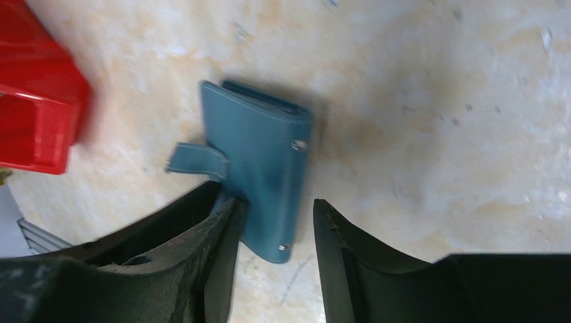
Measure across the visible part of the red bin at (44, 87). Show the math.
True size ≈ 14.1 cm
Opposite edges: (45, 30), (45, 172)
Apparent size = 172 - 30 = 142 px
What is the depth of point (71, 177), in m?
0.381
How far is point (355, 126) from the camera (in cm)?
15.0
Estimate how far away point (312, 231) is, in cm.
19.1
